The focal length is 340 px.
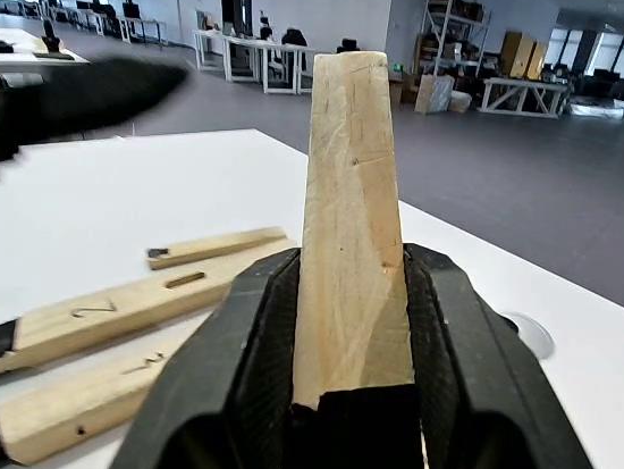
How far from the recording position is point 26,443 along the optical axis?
0.608 feet

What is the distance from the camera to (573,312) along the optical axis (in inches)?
12.33

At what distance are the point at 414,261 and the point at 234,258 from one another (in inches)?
11.13

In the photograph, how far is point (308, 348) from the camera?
8.4 cm

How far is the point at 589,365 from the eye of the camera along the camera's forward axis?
0.258 meters

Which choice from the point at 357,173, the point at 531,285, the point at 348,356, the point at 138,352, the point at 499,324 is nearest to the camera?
the point at 499,324

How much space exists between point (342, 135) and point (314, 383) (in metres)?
0.077

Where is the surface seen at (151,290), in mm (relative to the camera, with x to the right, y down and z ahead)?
(-126, 44, 286)

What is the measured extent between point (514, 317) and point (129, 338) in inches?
12.68

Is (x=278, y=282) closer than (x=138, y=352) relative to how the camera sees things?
Yes

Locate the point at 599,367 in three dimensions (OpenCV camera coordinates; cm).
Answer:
(23.0, 10.7, 25.6)

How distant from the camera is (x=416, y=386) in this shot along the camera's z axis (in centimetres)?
7.6

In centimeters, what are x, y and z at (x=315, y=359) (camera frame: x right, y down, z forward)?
(0.1, 3.0, 8.3)

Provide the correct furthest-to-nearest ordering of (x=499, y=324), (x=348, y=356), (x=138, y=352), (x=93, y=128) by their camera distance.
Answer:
(x=138, y=352) > (x=93, y=128) > (x=348, y=356) > (x=499, y=324)

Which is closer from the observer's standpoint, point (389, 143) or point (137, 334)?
point (389, 143)

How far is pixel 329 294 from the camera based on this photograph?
0.090 m

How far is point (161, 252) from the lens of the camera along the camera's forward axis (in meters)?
0.353

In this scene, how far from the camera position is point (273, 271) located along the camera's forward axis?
82 millimetres

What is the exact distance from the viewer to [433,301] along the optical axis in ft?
0.222

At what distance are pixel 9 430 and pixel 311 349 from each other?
0.650ft

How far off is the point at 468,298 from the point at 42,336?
273 millimetres

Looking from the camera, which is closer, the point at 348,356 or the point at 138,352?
the point at 348,356

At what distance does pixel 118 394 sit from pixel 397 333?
0.628ft
